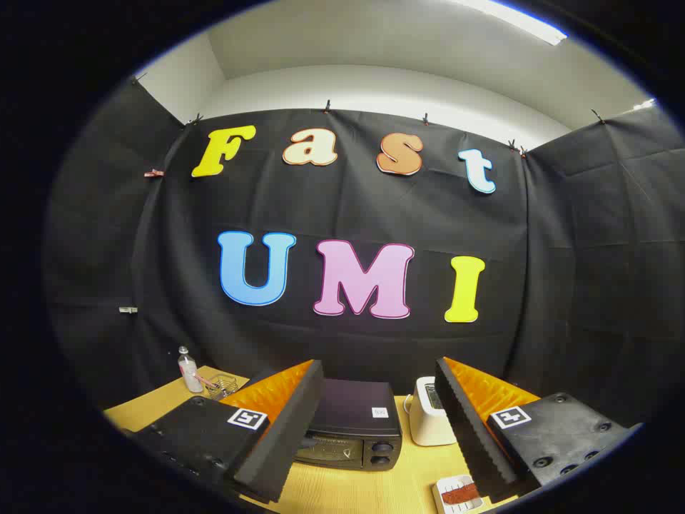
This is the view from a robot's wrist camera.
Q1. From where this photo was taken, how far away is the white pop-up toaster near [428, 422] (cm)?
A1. About 34.9 cm.

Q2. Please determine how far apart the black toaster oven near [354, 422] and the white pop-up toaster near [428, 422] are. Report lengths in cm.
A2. It's about 17.8 cm.

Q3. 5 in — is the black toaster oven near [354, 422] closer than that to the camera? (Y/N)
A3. N

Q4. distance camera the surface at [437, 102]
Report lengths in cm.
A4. 98.8 cm, roughly.

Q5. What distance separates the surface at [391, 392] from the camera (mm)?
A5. Around 425 mm.

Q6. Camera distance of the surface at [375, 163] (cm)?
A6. I'd estimate 91.6 cm.

